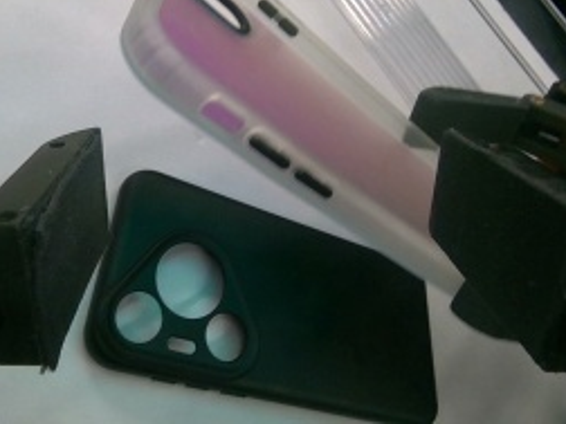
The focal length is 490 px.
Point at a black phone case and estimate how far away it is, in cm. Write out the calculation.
Pixel: (324, 303)
Endpoints: (254, 396), (297, 224)
Size in pixels = √((297 − 254)² + (396 − 224)²) = 177 px
True size ≈ 7.5 cm
Distance from the camera = focal length × true size / size in pixels = 490 × 7.5 / 177 = 20.8 cm
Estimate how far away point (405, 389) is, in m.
0.214
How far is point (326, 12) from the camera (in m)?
0.327
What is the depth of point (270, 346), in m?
0.193
